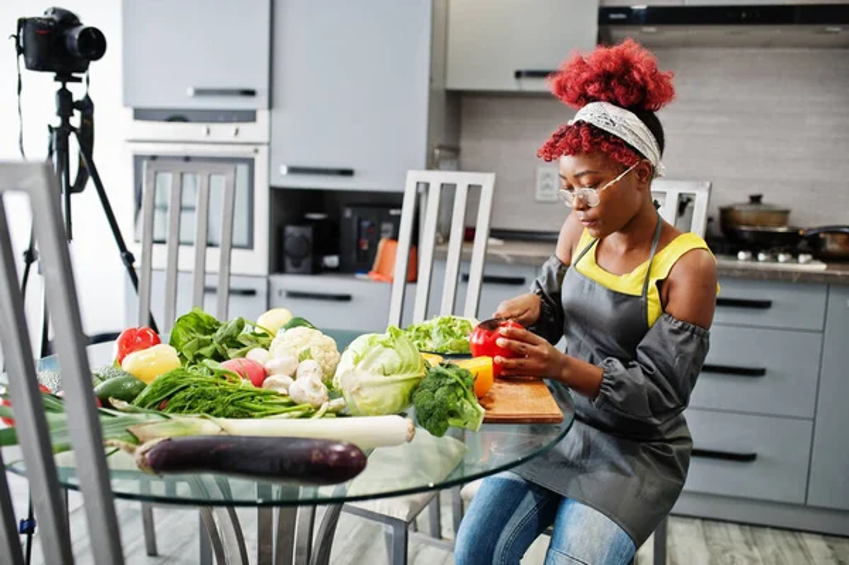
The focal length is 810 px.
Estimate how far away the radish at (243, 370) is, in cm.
129.2
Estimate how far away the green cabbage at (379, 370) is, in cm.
122.3
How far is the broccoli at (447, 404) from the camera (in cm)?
118.8
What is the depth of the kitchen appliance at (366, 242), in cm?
305.3
